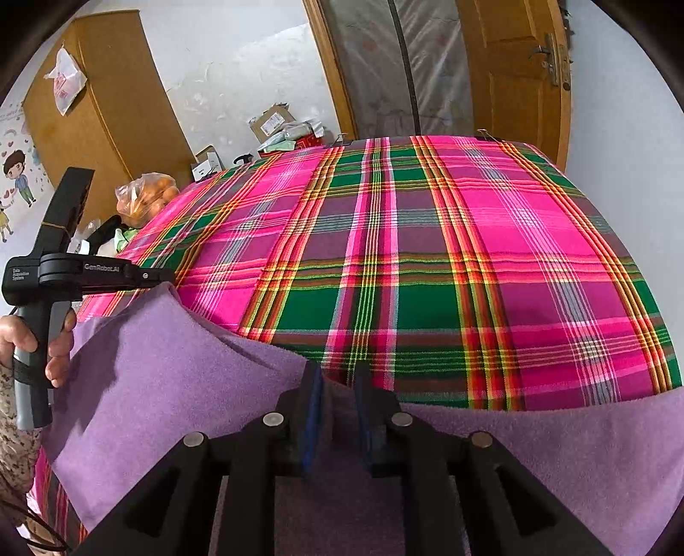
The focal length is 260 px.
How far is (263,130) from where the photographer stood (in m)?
1.11

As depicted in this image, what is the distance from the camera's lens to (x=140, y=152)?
90.6 centimetres

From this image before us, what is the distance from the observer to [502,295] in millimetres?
141

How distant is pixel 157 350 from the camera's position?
0.521 ft

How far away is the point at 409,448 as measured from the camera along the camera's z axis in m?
0.06

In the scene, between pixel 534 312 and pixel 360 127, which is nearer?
pixel 534 312

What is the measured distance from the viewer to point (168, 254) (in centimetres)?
29.4

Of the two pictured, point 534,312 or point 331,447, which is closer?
point 331,447

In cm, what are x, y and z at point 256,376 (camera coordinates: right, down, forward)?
(-4.3, 4.0, 12.7)

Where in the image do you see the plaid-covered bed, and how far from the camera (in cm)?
(427,265), 17.1 cm

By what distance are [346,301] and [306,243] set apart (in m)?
0.08

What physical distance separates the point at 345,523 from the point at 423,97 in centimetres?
184.4

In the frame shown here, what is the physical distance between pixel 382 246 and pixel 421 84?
166.8cm

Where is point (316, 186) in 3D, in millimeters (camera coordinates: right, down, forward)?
(-27, -139, 300)

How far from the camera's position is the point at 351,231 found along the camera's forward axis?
0.713ft

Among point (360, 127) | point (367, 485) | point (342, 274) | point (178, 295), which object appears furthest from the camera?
point (360, 127)

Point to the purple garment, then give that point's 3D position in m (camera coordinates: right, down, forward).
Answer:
(179,384), at (-0.099, 0.053, 0.136)

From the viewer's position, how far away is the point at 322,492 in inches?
3.28

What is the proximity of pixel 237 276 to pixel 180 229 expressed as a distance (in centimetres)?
21.8
